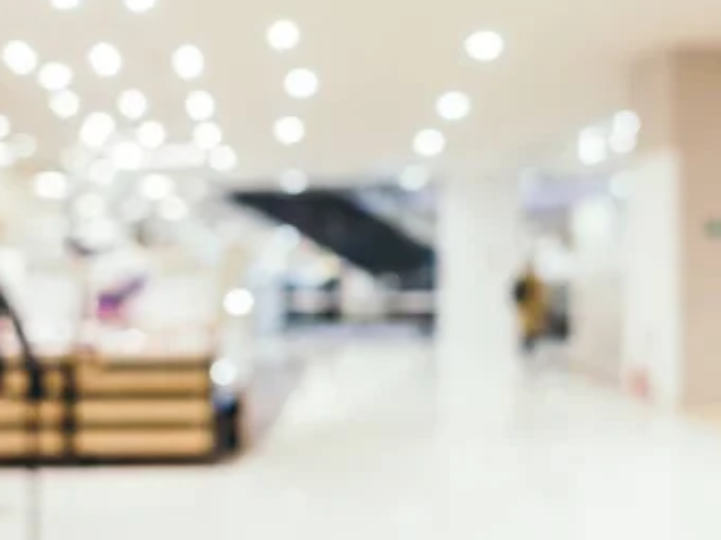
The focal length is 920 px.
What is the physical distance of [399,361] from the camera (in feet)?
43.5

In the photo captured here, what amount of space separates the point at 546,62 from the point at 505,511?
497 centimetres

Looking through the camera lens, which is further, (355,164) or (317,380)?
(355,164)

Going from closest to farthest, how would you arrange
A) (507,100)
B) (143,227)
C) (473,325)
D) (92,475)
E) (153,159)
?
(92,475), (507,100), (153,159), (473,325), (143,227)

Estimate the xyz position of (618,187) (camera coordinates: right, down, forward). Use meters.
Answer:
(4.96, -1.60, 17.92)

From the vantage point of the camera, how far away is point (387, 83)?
895cm

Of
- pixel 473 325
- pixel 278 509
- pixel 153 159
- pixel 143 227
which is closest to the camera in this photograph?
pixel 278 509

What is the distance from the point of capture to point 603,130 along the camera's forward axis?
11975 millimetres

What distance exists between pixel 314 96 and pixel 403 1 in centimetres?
330

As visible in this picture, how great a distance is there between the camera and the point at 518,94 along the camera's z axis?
9.56 m

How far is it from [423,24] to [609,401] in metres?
3.87

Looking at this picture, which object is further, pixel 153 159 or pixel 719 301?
pixel 153 159

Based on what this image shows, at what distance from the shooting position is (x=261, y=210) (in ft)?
70.0

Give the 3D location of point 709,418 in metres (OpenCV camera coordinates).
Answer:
(2.77, 1.18, 7.42)

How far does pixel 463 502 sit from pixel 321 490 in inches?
29.9

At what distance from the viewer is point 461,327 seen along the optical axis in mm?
16874

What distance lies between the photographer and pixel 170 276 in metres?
6.65

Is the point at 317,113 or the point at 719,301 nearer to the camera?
the point at 719,301

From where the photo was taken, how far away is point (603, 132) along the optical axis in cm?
1214

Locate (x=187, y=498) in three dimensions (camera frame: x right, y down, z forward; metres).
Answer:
(-0.87, 1.16, 4.60)

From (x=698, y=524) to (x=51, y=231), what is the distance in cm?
1097

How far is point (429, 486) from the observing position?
487 centimetres

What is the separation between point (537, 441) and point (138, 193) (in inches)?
534
